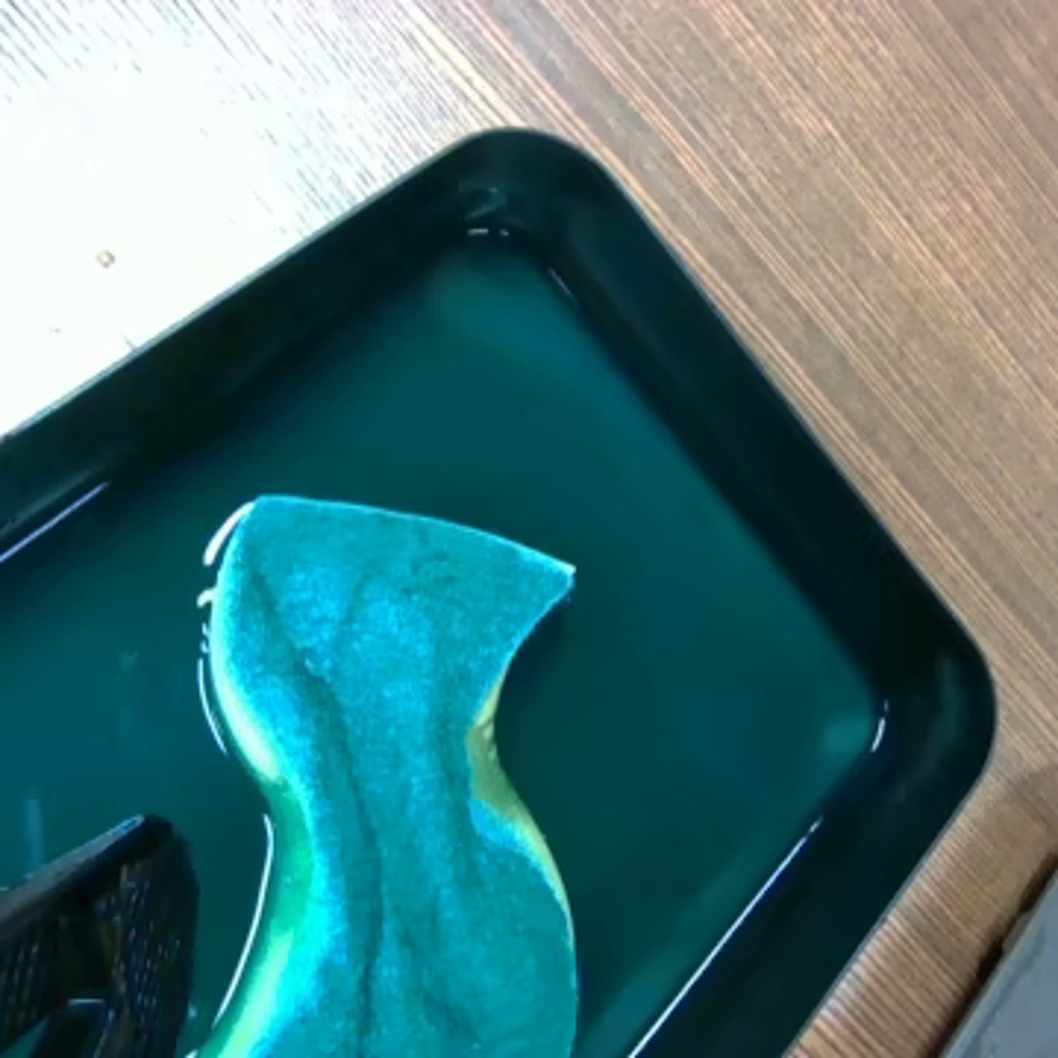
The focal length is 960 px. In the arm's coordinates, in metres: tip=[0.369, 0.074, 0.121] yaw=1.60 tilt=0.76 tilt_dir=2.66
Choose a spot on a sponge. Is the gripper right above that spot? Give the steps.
Sponge: pixel (380, 606)
Going straight down, the gripper lands at: (455, 792)
Offset right in the picture ≈ -0.016 m
Offset up in the picture ≈ 0.034 m
Picture right, in the arm's axes = (cos(yaw), sin(yaw)) = (cos(1.60), sin(1.60)) = (-0.029, 1.000)
Picture up, in the arm's axes = (-sin(yaw), cos(yaw)) = (-1.000, -0.029)
Move = offset right × picture right + offset up × picture up = -0.016 × (-0.029, 1.000) + 0.034 × (-1.000, -0.029) = (-0.034, -0.017) m
Target = tip + move = (0.369, 0.074) + (-0.034, -0.017) = (0.335, 0.057) m
Length of the move = √((-0.034)² + (-0.017)²) = 0.038 m
Lined up (within 0.02 m)? 0.038 ≥ 0.02, so no
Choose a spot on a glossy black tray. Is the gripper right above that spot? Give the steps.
Glossy black tray: pixel (477, 368)
Going straight down, the gripper lands at: (455, 792)
Offset right in the picture ≈ 0.008 m
Offset up in the picture ≈ 0.097 m
Picture right, in the arm's axes = (cos(yaw), sin(yaw)) = (cos(1.60), sin(1.60)) = (-0.029, 1.000)
Picture up, in the arm's axes = (-sin(yaw), cos(yaw)) = (-1.000, -0.029)
Move = offset right × picture right + offset up × picture up = 0.008 × (-0.029, 1.000) + 0.097 × (-1.000, -0.029) = (-0.097, 0.005) m
Target = tip + move = (0.369, 0.074) + (-0.097, 0.005) = (0.272, 0.079) m
Length of the move = √((-0.097)² + 0.005²) = 0.097 m
Lined up (within 0.02 m)? 0.097 ≥ 0.02, so no
